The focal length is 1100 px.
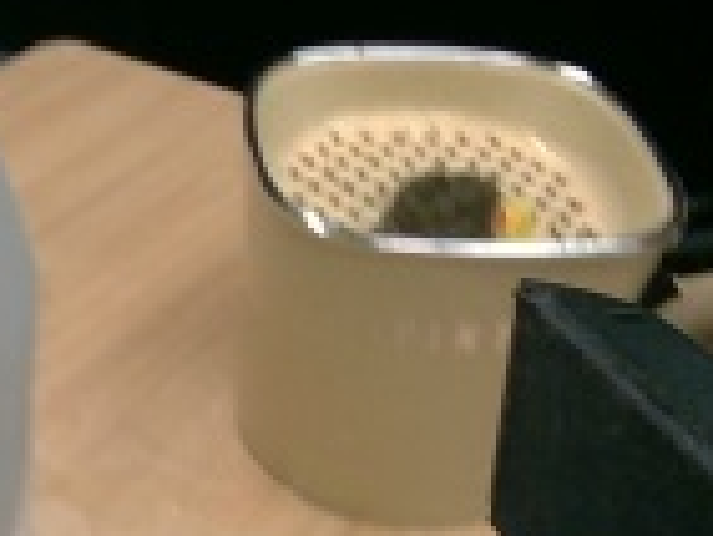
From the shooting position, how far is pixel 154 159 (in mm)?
632

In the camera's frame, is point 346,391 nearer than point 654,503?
No

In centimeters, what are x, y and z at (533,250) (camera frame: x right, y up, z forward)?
(5.2, 0.4, 35.5)

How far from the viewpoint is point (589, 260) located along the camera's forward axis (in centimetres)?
36.0

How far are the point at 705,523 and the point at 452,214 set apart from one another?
1.033 ft

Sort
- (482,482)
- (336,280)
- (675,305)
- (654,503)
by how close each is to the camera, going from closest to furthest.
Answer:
(654,503) → (336,280) → (482,482) → (675,305)

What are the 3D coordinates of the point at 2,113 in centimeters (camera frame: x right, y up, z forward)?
(-21.5, 9.5, 65.7)

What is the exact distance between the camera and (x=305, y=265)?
1.200 feet

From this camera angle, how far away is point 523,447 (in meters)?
0.106

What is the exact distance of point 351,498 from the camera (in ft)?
1.373

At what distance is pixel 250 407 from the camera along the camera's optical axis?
43.5 centimetres

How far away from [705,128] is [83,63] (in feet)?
2.351

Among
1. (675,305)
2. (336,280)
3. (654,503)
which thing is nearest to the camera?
(654,503)

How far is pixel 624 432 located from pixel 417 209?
0.309 m

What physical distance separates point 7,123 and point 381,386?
0.365 m

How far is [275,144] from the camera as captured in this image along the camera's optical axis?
0.424 meters

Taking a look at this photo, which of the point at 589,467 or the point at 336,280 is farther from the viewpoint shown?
the point at 336,280

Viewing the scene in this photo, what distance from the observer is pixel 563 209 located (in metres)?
0.428

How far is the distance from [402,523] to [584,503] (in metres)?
0.336

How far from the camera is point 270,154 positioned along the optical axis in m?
0.417

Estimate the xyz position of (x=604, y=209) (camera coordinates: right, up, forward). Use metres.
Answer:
(0.087, 0.020, 0.428)

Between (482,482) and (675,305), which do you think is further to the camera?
(675,305)
